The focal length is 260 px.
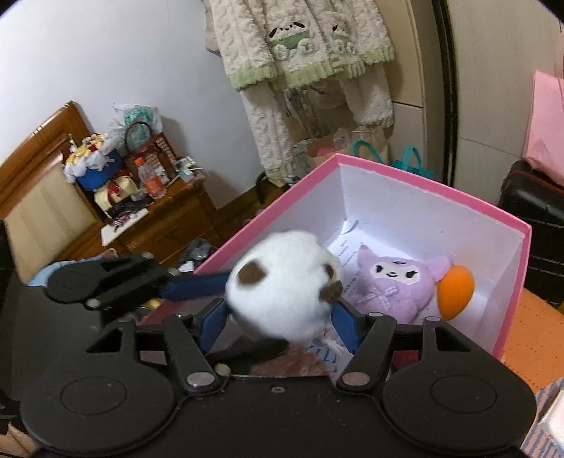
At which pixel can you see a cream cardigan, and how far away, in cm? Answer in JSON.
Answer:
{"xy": [300, 39], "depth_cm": 54.7}

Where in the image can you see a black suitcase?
(536, 211)

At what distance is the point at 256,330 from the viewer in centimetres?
12.7

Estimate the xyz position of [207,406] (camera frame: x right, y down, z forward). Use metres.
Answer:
(-0.015, 0.034, 0.047)

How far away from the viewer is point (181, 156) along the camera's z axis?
1150 mm

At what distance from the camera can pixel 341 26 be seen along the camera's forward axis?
584 mm

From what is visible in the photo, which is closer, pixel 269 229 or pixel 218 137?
pixel 269 229

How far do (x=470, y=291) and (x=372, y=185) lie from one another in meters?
0.143

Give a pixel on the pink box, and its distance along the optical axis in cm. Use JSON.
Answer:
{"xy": [423, 180], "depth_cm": 19.5}

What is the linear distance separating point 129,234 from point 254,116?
609 mm

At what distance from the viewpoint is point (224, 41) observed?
520 mm

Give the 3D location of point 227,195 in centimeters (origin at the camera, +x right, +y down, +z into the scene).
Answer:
(-28.3, -28.4, 145.1)

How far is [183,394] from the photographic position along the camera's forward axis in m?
0.051

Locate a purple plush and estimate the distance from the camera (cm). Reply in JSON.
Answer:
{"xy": [395, 282], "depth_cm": 21.3}

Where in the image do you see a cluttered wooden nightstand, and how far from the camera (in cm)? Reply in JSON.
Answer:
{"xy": [166, 218], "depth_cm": 93.1}

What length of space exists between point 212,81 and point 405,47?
2.887 feet

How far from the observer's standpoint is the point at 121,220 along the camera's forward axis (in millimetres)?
869

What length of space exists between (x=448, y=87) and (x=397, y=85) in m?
0.457

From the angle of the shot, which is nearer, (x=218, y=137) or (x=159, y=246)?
(x=159, y=246)

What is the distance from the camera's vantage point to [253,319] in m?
0.126

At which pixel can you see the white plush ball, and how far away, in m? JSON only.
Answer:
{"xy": [282, 282], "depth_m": 0.126}

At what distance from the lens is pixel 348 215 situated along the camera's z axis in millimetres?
311

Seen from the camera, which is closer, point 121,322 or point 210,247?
point 121,322
